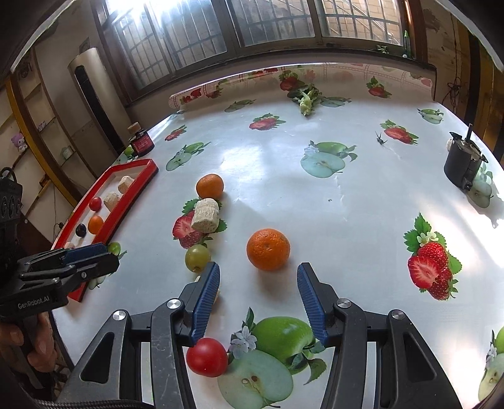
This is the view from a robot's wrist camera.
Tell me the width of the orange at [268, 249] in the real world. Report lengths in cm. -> Just about 3.6 centimetres.
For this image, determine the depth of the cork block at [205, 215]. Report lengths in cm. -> It's 19.5 centimetres away.
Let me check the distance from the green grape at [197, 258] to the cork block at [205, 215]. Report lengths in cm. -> Estimated: 4.8 centimetres.
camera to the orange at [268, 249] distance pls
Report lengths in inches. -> Estimated at 5.9 inches.
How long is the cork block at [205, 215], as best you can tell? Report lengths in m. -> It's 0.040 metres long.
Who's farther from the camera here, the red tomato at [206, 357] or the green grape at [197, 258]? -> The green grape is the more distant one.
